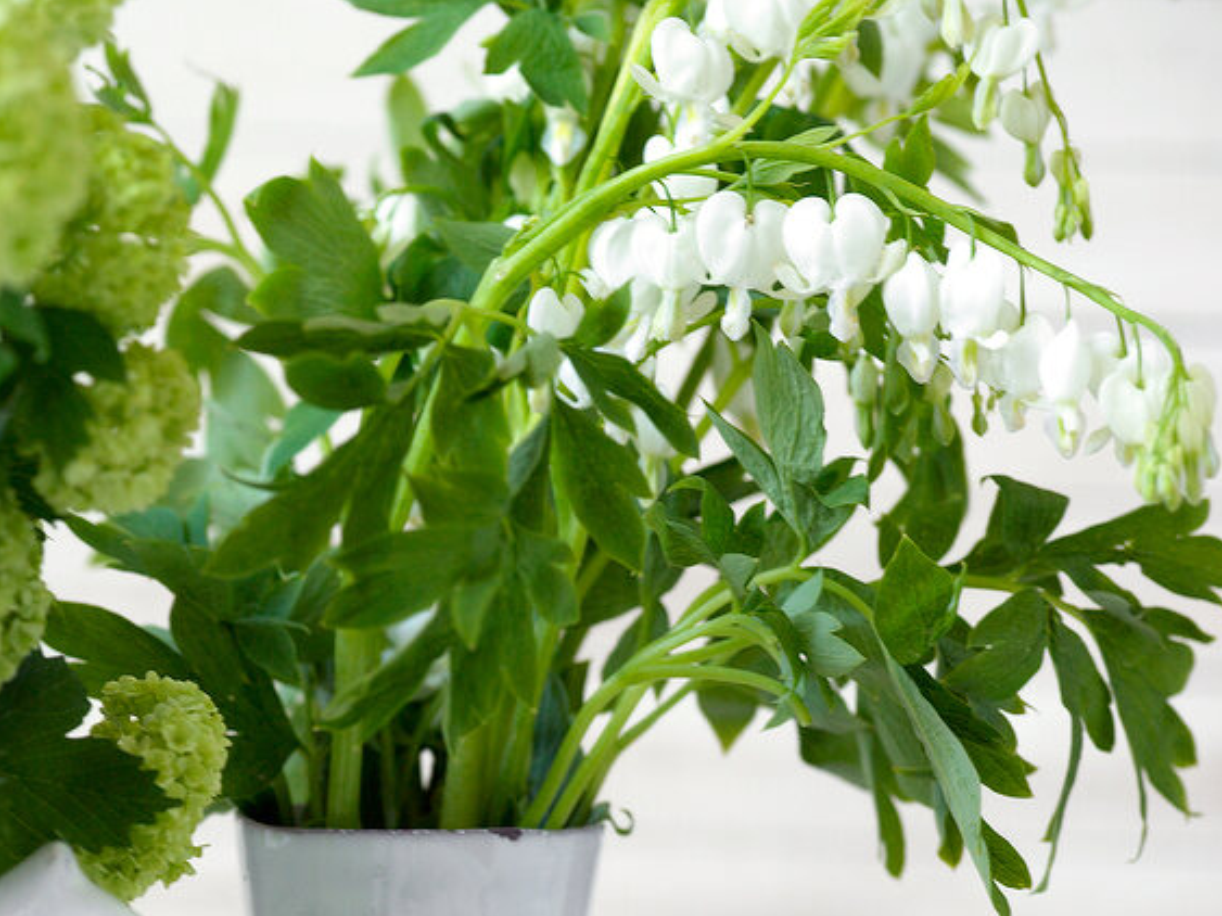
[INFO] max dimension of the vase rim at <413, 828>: 9 centimeters
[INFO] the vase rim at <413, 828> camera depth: 95 centimeters
